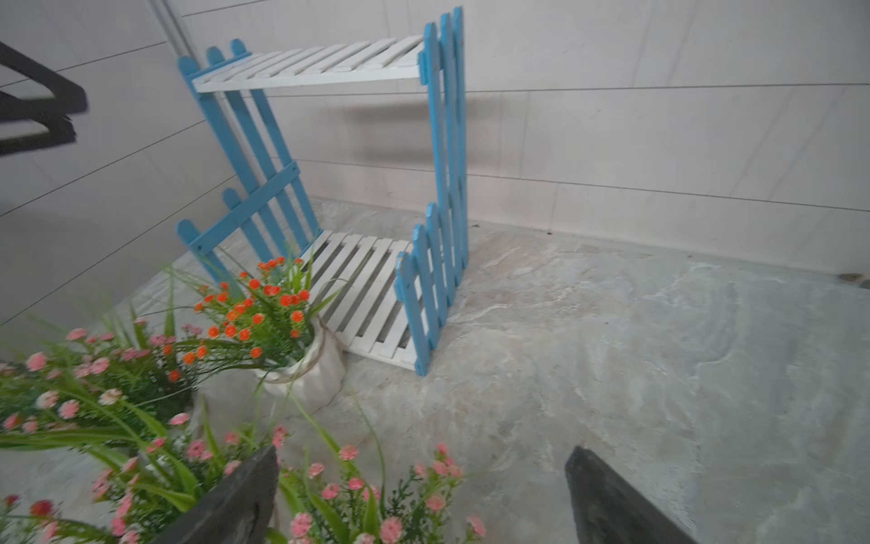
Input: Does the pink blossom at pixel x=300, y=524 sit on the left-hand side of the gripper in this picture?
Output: yes
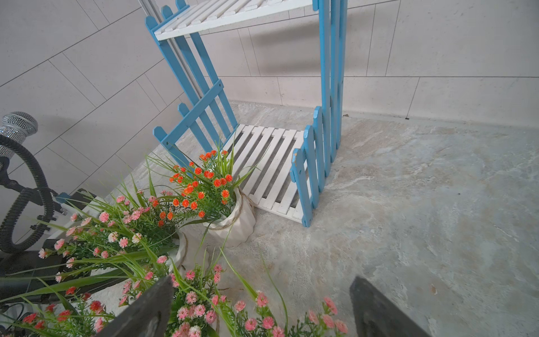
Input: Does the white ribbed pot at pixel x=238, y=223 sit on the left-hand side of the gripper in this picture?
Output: yes
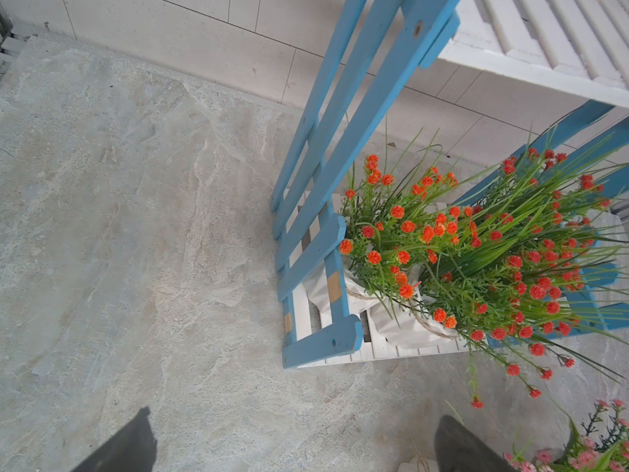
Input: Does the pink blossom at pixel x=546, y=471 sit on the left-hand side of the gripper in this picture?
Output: no
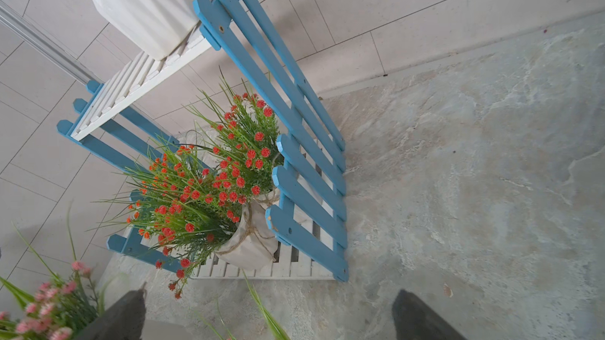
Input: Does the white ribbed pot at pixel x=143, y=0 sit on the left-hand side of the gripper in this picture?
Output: yes
